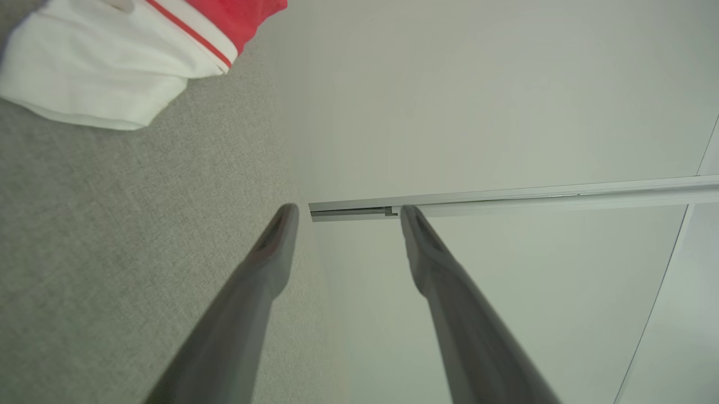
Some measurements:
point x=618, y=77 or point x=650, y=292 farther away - point x=650, y=292
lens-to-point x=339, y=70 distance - 629 millimetres
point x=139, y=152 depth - 149 millimetres
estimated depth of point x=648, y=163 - 644 millimetres
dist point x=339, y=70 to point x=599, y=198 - 735 millimetres
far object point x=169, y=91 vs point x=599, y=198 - point x=599, y=198
